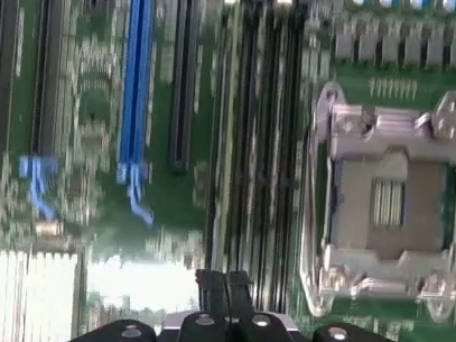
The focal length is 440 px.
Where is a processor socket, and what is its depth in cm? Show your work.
Position in the image: (390, 194)
Opposite edges: (389, 296), (396, 108)
Span in pixels = sqrt((396 - 389)^2 + (296 - 108)^2) = 188 px
Physical span ≈ 8.4 cm
Depth = focal length * physical span / span in pixels = 440 * 8.4 / 188 = 19.7 cm
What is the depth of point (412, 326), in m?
0.198
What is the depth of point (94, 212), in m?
0.196
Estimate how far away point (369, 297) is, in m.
0.197
